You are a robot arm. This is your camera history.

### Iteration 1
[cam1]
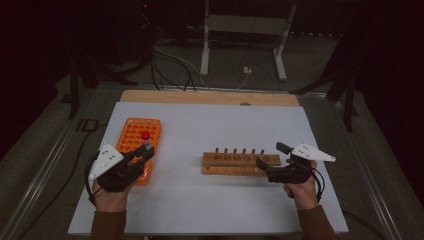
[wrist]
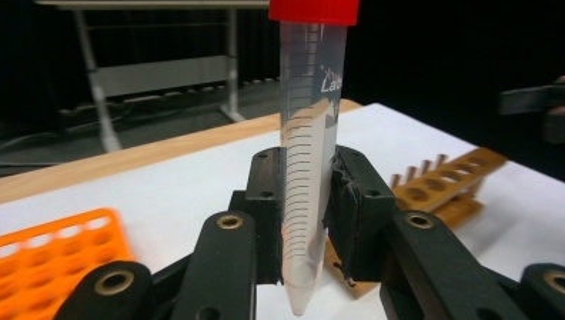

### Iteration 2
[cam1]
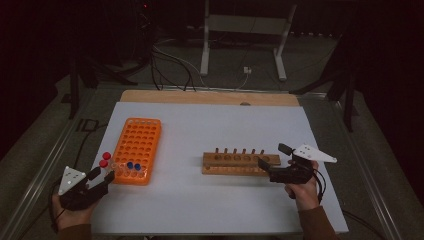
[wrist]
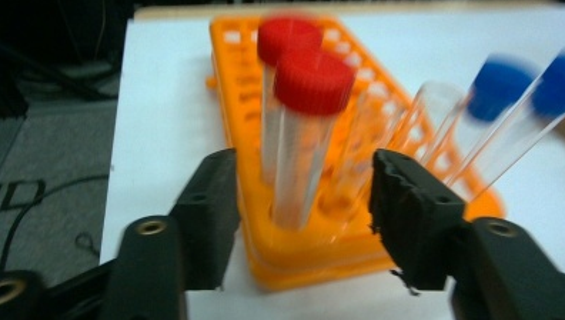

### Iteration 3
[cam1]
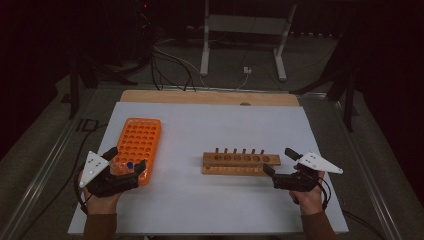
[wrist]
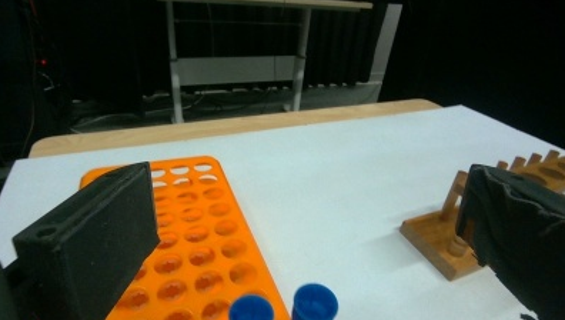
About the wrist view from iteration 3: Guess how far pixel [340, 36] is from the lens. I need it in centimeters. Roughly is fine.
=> Around 245 cm.
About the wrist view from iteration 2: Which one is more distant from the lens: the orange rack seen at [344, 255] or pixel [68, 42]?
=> Pixel [68, 42].
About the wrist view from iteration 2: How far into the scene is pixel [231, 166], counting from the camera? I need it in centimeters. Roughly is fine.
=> Around 10 cm.
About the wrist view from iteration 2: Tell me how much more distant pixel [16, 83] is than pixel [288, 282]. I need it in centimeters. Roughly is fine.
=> Around 103 cm.
